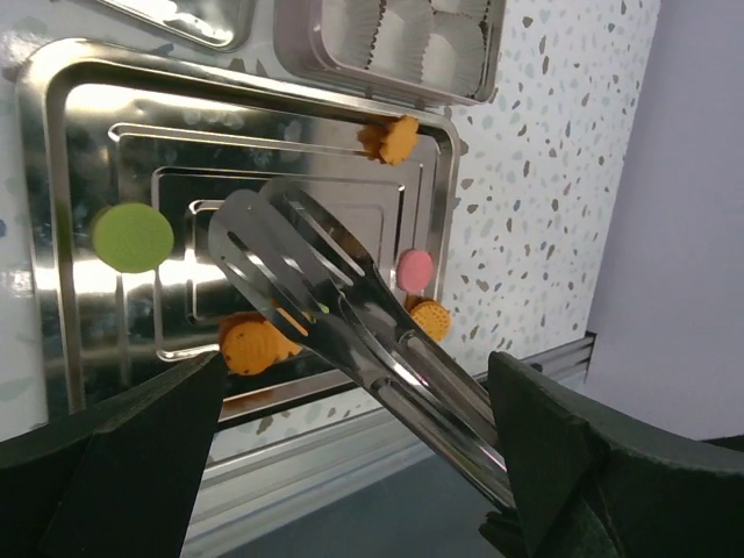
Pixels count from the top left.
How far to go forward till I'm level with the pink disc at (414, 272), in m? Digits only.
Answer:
0.228
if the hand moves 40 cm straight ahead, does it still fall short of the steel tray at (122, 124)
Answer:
Nope
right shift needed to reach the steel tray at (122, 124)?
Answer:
Nope
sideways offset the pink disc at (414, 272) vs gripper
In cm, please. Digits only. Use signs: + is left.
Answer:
-4.4
